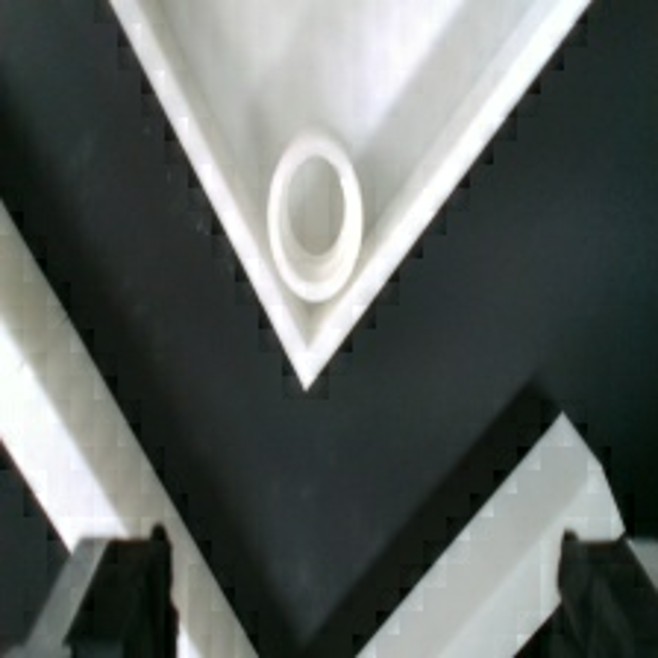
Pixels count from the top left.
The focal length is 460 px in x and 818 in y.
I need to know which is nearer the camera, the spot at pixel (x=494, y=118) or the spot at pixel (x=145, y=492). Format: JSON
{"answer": "spot at pixel (x=494, y=118)"}
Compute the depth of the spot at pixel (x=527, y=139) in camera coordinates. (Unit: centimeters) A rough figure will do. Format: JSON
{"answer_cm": 18}
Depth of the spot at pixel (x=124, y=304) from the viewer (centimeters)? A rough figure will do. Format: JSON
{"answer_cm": 19}
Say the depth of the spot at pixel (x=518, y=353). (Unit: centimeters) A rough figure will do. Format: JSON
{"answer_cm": 20}
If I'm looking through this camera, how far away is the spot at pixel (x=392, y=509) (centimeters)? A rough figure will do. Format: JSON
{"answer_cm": 21}
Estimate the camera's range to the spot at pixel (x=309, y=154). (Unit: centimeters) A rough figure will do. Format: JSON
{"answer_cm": 15}
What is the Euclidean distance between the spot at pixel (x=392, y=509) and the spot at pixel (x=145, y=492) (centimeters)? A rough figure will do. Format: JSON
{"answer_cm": 10}
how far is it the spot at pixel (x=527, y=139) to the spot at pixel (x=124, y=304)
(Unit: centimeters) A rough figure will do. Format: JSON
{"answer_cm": 16}
